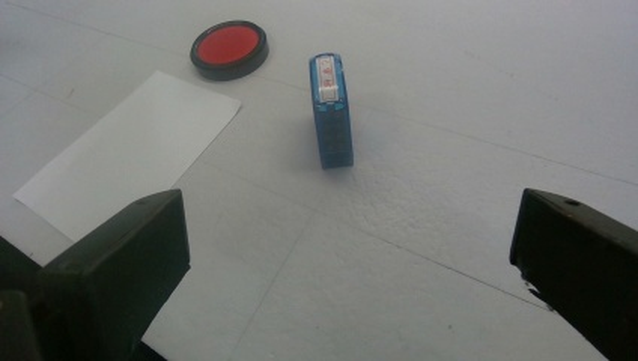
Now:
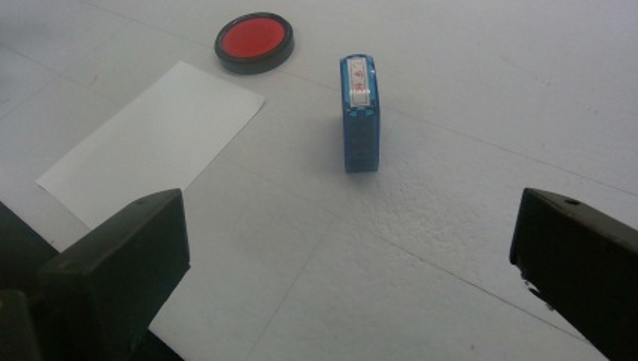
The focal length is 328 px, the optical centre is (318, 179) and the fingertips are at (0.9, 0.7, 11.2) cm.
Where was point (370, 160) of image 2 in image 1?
[345, 155]
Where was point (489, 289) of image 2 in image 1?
[464, 270]
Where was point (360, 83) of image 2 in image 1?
[328, 79]
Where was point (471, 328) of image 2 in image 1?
[448, 309]
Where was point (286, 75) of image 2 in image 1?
[262, 80]
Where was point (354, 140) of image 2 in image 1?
[328, 137]
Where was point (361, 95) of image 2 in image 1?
[329, 91]
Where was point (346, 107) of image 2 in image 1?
[316, 103]
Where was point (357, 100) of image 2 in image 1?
[326, 95]
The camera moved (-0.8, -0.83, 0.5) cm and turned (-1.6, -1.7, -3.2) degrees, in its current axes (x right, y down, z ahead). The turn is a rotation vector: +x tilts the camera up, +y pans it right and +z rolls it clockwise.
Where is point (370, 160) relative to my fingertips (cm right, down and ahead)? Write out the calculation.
Match in image 1: (345, 155)
Lens distortion: small, but the point shifts too little to triangulate reliably
Depth by eye: about 20.1 cm
Right of the camera = (x - centre x) * depth / focal length = (370 - 318) * 20.1 / 328 = 3.2 cm
Down from the camera = (y - centre y) * depth / focal length = (160 - 179) * 20.1 / 328 = -1.2 cm
Offset = (right, down, depth) - fingertips = (3.2, -1.2, 20.1) - (0.9, 0.7, 11.2) = (2.3, -1.9, 8.9) cm
Between the fingers? no
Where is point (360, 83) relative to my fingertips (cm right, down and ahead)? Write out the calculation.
Match in image 1: (328, 79)
Lens distortion: small
Without the rotation = (328, 79) rotated by (1.6, 1.7, 3.2) degrees = (344, 70)
Shift in x = 344 - 360 = -16 px
Pixels from centre = 344 - 318 = 26 px
Depth = (focal length * move right - pixels from centre * move ahead) / shift = (328 * (-0.8) - 26 * 0.5) / (-16) = (-262.4 - 13) / (-16) = -275.4 / (-16) = 17.2 cm
Right of the camera = (x - centre x) * depth / focal length = (360 - 318) * 17.2 / 328 = 2.2 cm
Down from the camera = (y - centre y) * depth / focal length = (83 - 179) * 17.2 / 328 = -5.0 cm
Offset = (right, down, depth) - fingertips = (2.2, -5.0, 17.2) - (0.9, 0.7, 11.2) = (1.3, -5.7, 6.0) cm
Between the fingers? no
